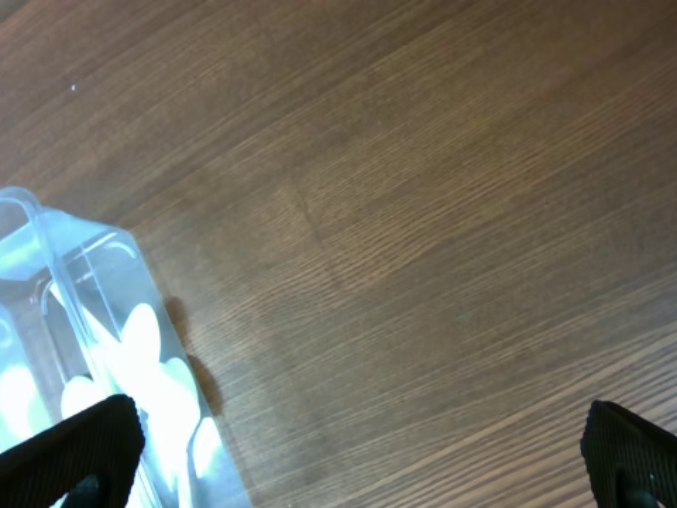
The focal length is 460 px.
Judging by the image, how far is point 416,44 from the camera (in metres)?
0.330

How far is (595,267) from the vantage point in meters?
0.285

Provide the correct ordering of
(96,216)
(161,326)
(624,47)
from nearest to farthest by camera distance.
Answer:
(624,47), (161,326), (96,216)

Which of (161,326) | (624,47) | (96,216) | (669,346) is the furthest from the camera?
(96,216)

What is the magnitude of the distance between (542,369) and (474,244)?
0.091 metres

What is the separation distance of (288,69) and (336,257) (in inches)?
5.97

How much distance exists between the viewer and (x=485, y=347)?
299 mm

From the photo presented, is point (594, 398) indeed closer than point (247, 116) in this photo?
Yes

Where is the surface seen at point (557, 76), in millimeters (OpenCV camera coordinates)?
(149, -120, 302)

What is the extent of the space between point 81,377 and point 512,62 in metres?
0.408

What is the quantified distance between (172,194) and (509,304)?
0.269 metres

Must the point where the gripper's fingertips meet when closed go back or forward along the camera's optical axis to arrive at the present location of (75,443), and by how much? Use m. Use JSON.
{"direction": "back", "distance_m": 0.019}

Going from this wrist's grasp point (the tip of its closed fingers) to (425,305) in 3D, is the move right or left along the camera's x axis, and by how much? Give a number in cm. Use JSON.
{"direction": "right", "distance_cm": 5.5}

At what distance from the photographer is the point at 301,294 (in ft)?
1.103

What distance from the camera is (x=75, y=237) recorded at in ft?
1.207

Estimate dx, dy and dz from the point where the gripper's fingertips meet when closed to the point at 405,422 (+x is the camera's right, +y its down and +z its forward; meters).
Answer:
(0.041, 0.080, 0.214)

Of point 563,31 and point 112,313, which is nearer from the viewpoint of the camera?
point 563,31

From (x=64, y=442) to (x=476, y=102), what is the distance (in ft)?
1.017

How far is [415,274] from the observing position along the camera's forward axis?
12.43 inches

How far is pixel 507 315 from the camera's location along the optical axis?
297 millimetres

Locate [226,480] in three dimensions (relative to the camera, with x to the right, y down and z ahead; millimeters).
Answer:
(-81, 165, 337)

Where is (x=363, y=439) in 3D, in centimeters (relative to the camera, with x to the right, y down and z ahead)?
(1.7, 12.8, 31.5)

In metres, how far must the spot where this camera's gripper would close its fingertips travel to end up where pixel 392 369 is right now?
0.226

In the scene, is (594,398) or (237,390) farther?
(237,390)

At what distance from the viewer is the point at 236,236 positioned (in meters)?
0.354

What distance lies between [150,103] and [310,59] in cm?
14.2

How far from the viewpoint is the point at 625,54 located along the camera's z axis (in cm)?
29.2
